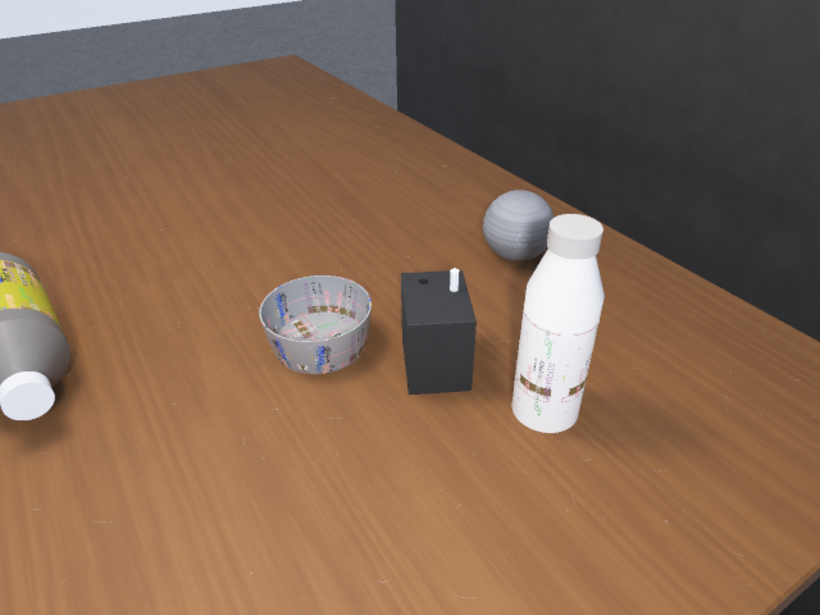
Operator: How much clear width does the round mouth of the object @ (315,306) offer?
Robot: 0.084 m.
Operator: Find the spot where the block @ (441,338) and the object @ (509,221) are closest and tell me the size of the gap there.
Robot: 0.104 m.
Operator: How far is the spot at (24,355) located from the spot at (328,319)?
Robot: 0.219 m.
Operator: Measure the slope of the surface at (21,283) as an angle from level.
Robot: 41°.
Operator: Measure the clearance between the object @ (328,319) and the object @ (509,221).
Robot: 0.142 m.
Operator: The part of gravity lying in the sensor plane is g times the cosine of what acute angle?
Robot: 37°.
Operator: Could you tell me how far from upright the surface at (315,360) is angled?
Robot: 10°.
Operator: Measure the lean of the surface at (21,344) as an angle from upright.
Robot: 50°.
